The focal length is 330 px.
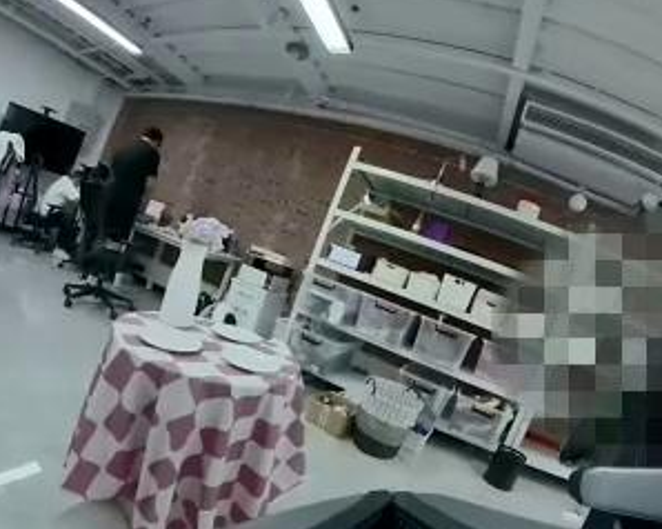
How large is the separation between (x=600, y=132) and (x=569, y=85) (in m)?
0.437

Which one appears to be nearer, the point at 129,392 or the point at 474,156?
the point at 129,392

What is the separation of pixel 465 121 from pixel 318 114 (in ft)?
5.079

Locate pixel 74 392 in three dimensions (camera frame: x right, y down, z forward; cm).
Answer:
(-129.0, 55.9, 141.1)

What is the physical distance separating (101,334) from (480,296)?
9.072ft

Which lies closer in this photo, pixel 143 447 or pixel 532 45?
pixel 143 447

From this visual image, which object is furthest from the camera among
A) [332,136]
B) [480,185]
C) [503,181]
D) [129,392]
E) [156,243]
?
[156,243]

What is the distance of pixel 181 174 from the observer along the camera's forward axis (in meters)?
4.327

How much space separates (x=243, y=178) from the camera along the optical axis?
156.40 inches

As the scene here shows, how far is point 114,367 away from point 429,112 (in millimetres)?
3595

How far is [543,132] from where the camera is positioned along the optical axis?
2.363 meters

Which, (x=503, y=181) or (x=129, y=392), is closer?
(x=129, y=392)

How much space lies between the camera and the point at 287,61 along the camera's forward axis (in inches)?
137.82

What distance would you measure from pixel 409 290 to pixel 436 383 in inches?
29.02

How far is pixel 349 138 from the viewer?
3.620 metres

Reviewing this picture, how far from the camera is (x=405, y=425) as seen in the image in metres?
1.720

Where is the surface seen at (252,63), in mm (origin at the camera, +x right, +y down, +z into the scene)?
(-949, -2350, 3797)

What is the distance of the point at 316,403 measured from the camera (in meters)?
2.019

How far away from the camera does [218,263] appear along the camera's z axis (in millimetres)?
3791

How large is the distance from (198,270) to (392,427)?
1.374 m

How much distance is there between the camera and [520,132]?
2475 millimetres

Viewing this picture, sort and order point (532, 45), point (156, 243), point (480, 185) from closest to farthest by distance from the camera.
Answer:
point (532, 45) → point (480, 185) → point (156, 243)

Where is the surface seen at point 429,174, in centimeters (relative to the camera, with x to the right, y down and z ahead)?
(95.0, -91.5, 325.7)
